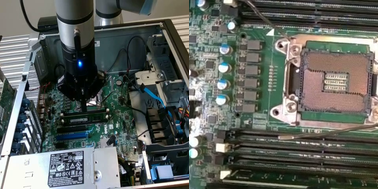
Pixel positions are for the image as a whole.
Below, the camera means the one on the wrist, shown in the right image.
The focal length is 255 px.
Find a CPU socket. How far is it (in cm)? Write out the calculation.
Position in the image: (336, 81)
Edges: (300, 79), (371, 83)
Size in the image = sqrt((371 - 300)**2 + (83 - 79)**2) = 71 px
Actual size ~ 5.8 cm
Depth = focal length * actual size / size in the image = 255 * 5.8 / 71 = 20.8 cm
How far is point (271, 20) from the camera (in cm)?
21.1
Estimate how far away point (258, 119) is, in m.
0.213
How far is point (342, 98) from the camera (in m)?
0.209
